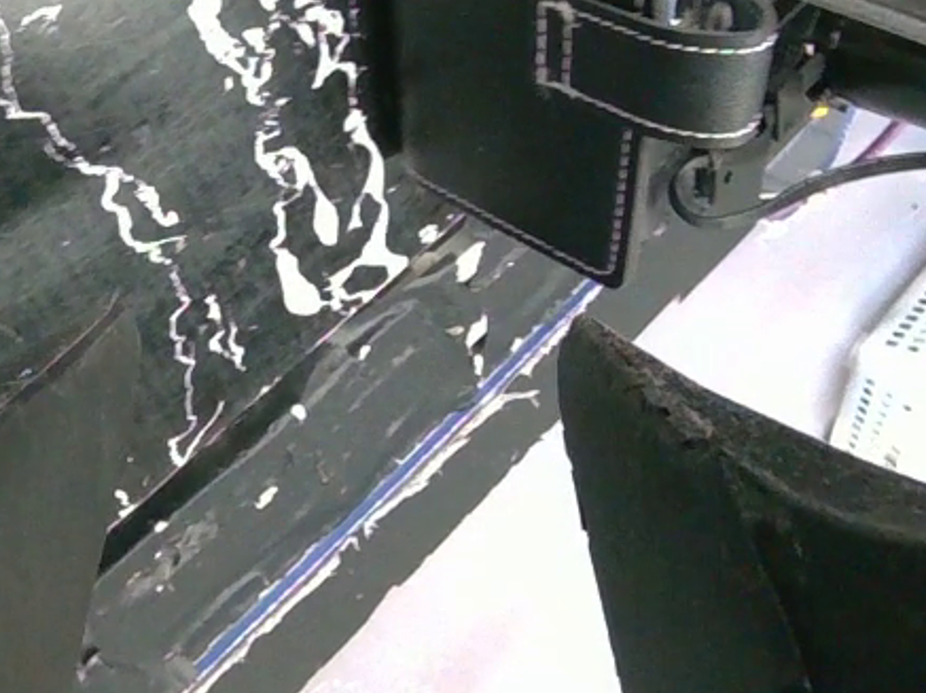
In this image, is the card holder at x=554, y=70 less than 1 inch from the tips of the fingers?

No

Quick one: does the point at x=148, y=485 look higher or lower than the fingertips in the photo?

Lower

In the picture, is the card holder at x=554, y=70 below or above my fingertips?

Above

